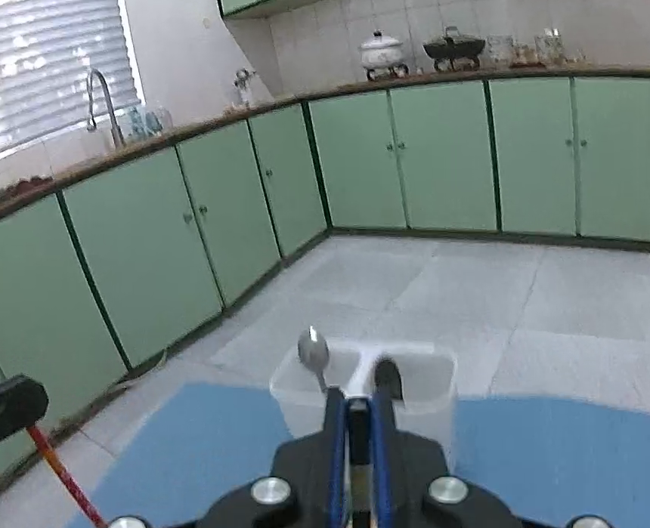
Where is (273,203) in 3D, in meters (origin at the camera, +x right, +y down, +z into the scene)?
(-0.237, -0.281, 2.133)

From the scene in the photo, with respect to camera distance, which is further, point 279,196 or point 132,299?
point 279,196

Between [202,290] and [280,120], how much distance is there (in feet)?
2.976

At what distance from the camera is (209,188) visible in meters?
1.790

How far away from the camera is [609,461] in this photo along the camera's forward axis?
0.343 metres

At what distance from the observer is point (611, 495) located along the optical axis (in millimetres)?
309

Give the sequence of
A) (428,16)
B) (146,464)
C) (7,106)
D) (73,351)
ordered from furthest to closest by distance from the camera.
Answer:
(428,16) > (7,106) > (73,351) > (146,464)

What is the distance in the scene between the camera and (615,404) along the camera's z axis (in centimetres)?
98.9

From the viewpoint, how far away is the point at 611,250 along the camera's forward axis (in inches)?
67.68

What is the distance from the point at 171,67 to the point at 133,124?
1.361 feet

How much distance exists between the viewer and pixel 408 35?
91.73 inches

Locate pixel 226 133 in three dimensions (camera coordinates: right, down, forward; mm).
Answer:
(-413, -544, 1848)

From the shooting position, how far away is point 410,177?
7.022 feet

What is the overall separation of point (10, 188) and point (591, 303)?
203.3 cm

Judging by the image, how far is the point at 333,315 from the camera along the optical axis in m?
1.741

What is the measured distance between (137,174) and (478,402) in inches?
55.58

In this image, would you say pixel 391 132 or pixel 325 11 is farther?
pixel 325 11
